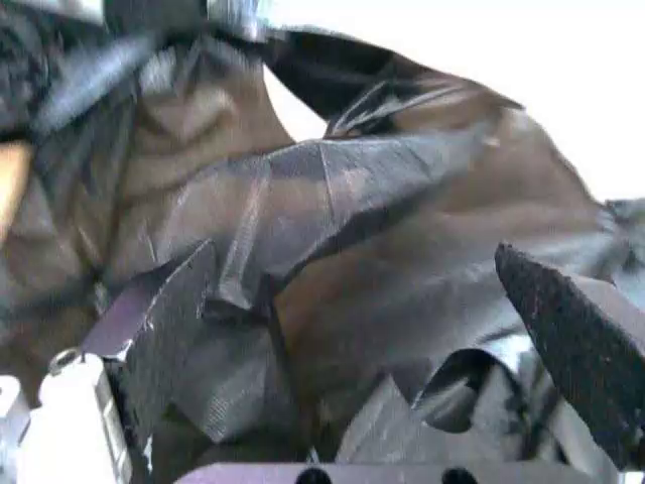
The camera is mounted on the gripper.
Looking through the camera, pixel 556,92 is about 261 millimeters away.
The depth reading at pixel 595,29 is 243 millimeters.
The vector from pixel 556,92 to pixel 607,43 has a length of 36 millimeters.
